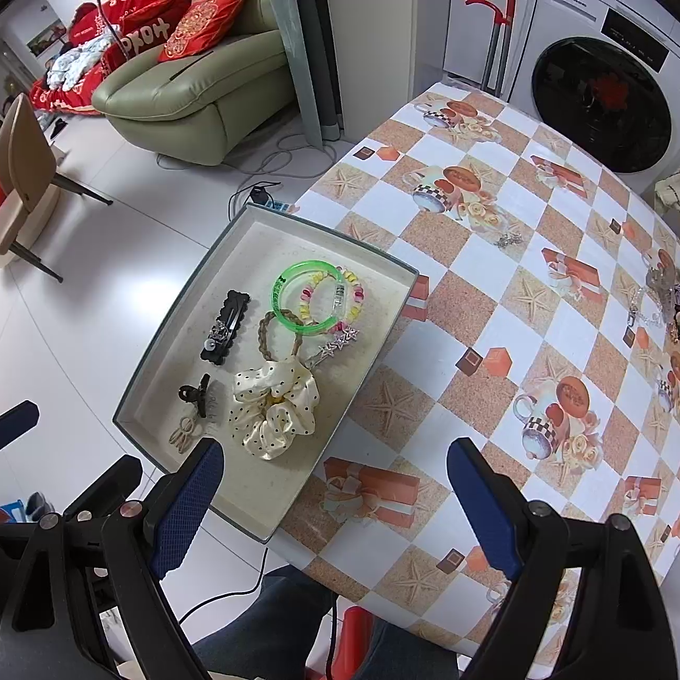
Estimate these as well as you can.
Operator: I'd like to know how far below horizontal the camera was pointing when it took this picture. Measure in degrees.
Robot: 74 deg.
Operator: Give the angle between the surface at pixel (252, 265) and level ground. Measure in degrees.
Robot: 2 deg.
